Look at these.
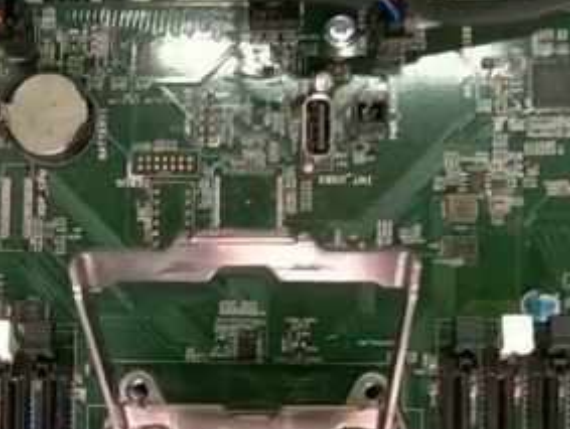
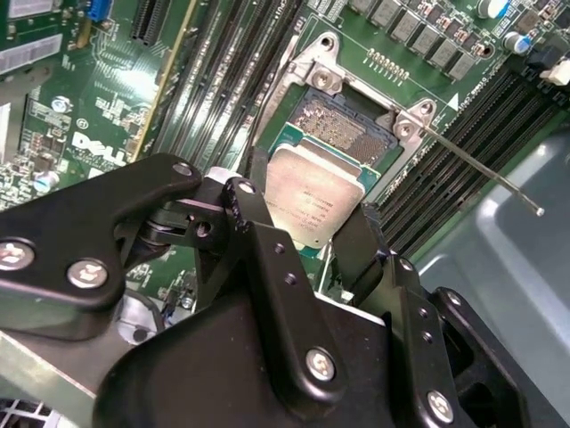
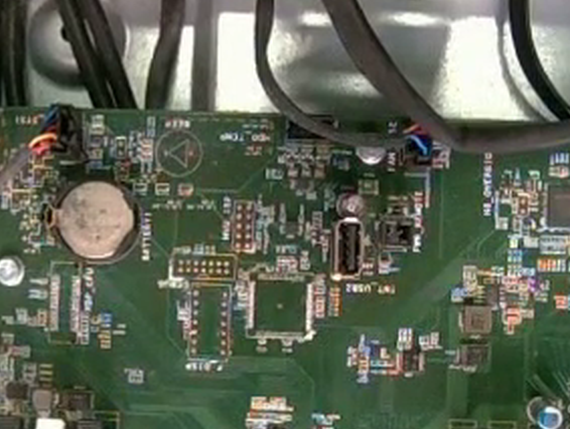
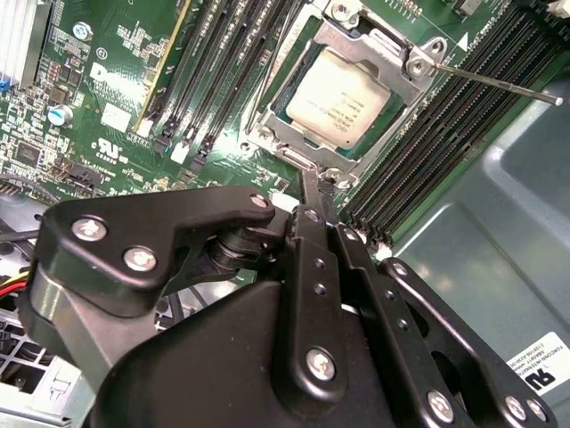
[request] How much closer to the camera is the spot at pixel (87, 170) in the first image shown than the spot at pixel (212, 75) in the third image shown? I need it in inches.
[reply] 1.3 inches
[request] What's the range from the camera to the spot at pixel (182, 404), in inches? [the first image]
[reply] About 7.3 inches
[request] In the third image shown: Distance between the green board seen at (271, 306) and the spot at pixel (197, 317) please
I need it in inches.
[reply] About 0.8 inches
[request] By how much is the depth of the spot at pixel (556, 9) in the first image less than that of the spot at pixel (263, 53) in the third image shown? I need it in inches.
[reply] 1.2 inches
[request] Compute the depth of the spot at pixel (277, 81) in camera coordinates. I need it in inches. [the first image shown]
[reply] About 7.8 inches
